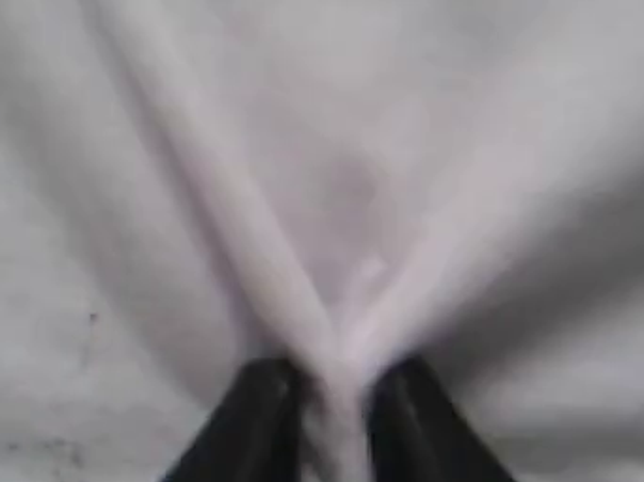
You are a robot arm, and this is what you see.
[INFO] shift to point the gripper at the white T-shirt at column 351, row 53: Right: 0.00 meters; up: 0.05 meters.
